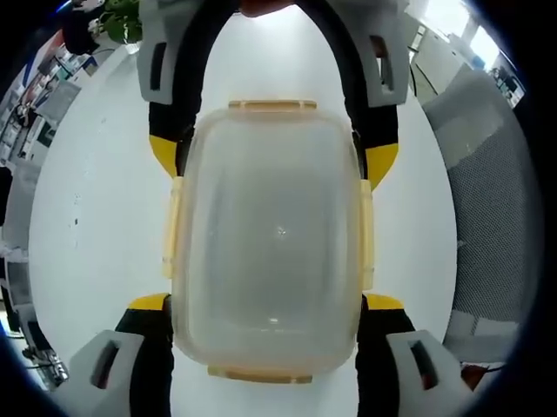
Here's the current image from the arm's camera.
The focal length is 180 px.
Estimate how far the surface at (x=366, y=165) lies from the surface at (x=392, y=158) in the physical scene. 1.6 centimeters
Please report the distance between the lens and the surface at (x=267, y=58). 23.1 centimeters
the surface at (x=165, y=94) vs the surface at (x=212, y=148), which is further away The surface at (x=212, y=148)
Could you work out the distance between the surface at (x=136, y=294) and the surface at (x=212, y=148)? 18.9 centimeters
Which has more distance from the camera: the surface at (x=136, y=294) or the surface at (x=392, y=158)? The surface at (x=136, y=294)
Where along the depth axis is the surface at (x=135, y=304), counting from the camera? 6.7 centimeters
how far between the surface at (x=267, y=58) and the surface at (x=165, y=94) 26.2 centimeters
